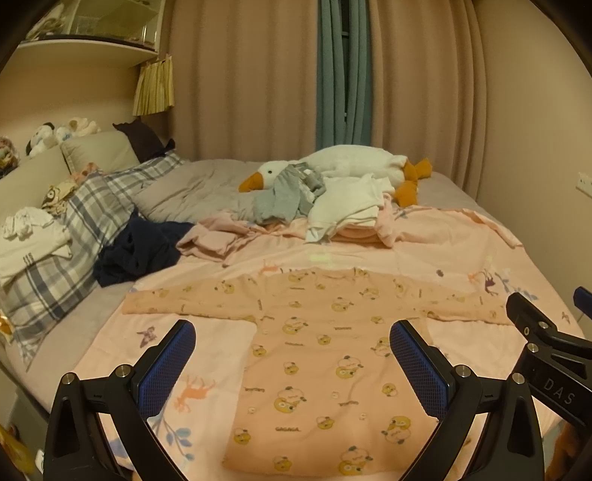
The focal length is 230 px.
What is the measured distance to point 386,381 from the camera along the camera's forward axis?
30.7 centimetres

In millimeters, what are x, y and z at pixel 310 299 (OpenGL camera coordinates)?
(32, -130, -503)

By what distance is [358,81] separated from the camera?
1.132m

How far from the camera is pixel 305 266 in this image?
0.610m

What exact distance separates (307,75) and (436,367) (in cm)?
152.0

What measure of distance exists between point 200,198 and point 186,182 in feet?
0.441

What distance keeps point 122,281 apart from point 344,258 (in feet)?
2.108

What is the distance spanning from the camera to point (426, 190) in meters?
1.046

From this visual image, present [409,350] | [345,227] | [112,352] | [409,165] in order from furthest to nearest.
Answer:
[409,165], [345,227], [112,352], [409,350]

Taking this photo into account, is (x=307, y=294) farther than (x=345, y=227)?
No

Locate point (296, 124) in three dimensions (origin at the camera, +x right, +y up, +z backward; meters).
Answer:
(0.007, 0.743, -1.341)

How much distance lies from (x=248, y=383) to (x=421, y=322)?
363 mm

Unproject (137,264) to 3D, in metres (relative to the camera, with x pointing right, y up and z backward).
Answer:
(-0.424, -0.057, -0.514)

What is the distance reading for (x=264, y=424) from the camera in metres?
0.248

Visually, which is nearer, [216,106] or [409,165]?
[409,165]

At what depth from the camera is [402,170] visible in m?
0.942

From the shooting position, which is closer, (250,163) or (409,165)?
(409,165)

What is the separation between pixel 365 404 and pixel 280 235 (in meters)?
0.572

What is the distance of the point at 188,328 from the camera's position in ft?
0.318

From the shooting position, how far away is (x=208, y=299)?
1.614 ft

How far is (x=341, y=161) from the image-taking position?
37.53 inches

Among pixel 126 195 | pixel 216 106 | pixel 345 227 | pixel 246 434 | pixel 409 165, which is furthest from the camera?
pixel 216 106

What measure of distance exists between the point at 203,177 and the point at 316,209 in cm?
68.3
